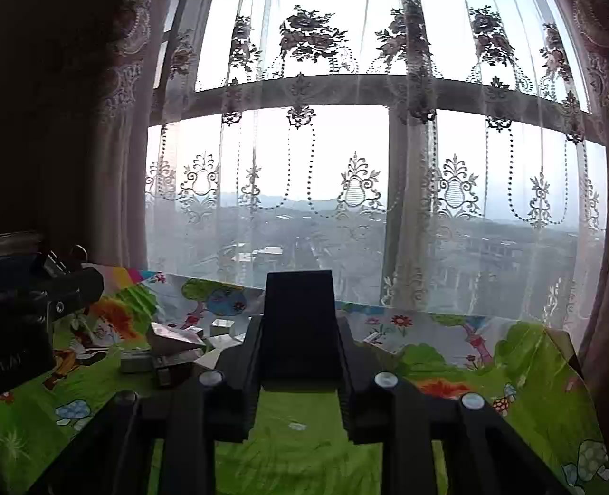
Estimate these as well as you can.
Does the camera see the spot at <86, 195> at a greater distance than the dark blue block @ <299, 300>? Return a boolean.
True
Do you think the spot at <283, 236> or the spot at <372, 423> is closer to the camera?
spot at <372, 423>
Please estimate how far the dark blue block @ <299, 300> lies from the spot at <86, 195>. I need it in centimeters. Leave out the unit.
60.8
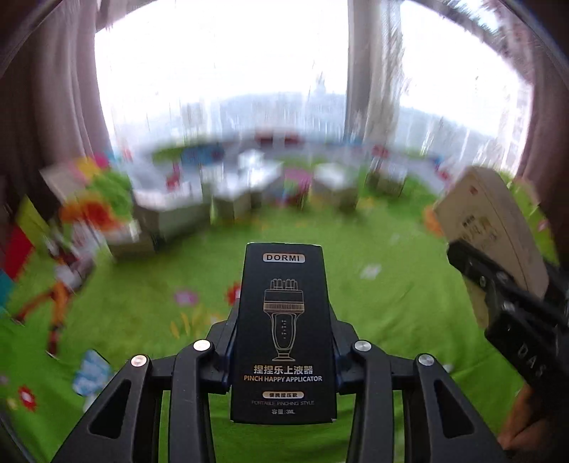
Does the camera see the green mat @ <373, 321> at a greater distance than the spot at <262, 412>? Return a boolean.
True
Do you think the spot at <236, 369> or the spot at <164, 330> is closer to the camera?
spot at <236, 369>
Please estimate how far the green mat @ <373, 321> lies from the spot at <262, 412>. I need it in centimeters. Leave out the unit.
13.9
